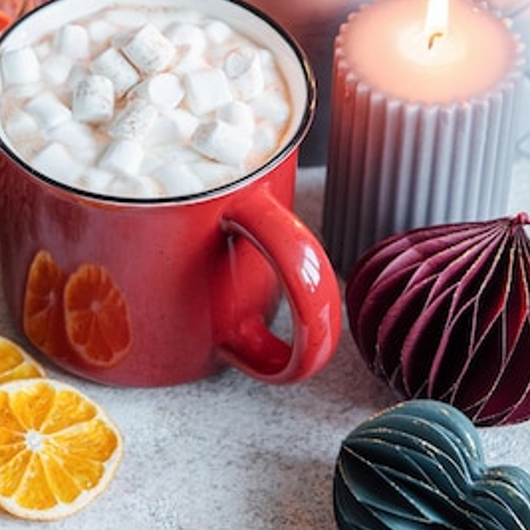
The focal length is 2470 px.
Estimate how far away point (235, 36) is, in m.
0.701
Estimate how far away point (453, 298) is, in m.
0.654
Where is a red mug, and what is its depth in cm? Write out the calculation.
Location: (163, 245)
Edge pixels: (40, 6), (263, 380)
Size in the image = sqrt((263 - 40)^2 + (380 - 6)^2) = 435 px
Actual size ≈ 11.7 cm
Distance from the camera = focal length * actual size / size in the image = 2470 * 11.7 / 435 = 66.4 cm
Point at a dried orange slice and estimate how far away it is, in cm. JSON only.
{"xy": [36, 447], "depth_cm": 65.6}
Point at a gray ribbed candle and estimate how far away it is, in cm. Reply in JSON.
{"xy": [417, 122], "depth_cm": 68.6}
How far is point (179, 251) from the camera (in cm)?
65.6
